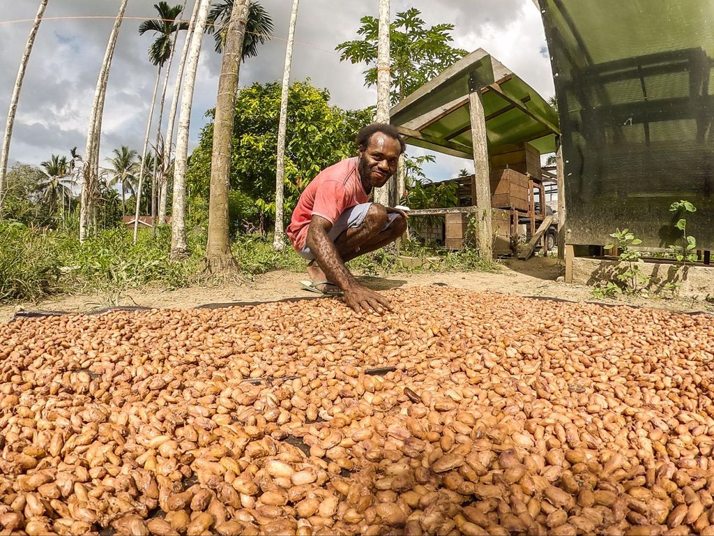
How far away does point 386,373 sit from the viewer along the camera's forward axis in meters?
1.59

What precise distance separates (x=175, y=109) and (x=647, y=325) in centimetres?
1431

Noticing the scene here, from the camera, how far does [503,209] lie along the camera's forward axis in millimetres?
6871

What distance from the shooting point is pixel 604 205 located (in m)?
3.68

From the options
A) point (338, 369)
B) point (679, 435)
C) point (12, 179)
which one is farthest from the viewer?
point (12, 179)

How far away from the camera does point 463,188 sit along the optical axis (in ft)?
24.8

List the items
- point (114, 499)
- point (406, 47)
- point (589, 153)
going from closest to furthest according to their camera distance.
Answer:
point (114, 499) → point (589, 153) → point (406, 47)

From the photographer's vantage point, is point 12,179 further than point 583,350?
Yes

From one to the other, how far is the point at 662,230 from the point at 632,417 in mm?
2836

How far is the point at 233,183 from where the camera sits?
1188 cm

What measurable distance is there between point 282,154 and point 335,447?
838 centimetres

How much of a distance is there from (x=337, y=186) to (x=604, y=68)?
112 inches

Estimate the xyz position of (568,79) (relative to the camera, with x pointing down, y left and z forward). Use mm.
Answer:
(-1758, -1973, 3826)

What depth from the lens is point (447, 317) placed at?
7.34ft

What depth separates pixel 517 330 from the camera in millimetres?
1978

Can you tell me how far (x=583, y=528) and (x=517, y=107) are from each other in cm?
627

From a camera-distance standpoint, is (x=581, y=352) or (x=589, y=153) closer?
(x=581, y=352)

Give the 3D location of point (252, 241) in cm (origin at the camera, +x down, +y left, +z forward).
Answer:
(-44, 170, 666)

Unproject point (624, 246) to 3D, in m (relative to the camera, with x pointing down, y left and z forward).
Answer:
(-0.19, -2.26, 3.47)

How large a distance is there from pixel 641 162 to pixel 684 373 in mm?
2641

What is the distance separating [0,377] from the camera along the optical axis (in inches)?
55.4

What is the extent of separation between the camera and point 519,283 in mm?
4066

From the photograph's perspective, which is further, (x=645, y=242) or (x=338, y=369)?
(x=645, y=242)
